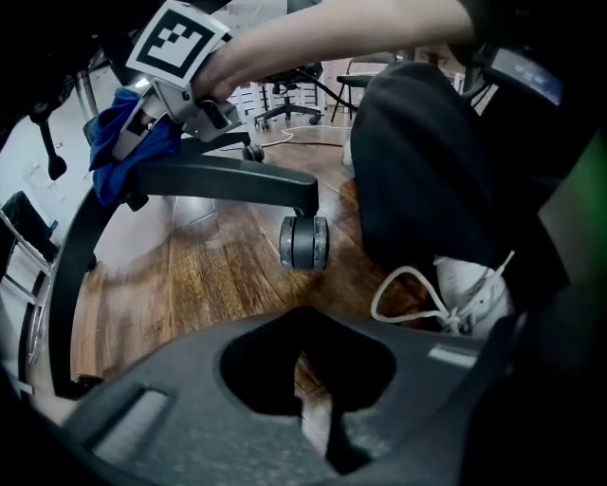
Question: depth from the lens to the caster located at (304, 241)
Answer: 13.0 cm.

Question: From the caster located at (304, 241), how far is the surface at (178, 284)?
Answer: 19.3 cm.

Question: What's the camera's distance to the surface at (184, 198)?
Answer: 30.6 cm.

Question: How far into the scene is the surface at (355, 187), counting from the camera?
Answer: 29.3 cm.

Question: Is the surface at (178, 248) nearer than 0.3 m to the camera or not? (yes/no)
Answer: Yes.

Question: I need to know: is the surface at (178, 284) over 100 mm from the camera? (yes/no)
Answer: Yes.

